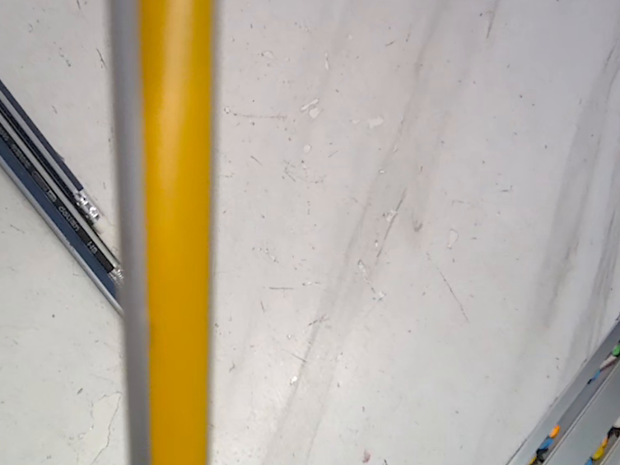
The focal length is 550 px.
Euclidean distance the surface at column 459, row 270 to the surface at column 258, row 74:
149 millimeters
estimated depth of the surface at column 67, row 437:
220 millimeters
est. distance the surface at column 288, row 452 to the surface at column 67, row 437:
107 millimeters
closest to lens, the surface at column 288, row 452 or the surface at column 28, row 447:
the surface at column 28, row 447
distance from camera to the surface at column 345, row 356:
292 millimeters
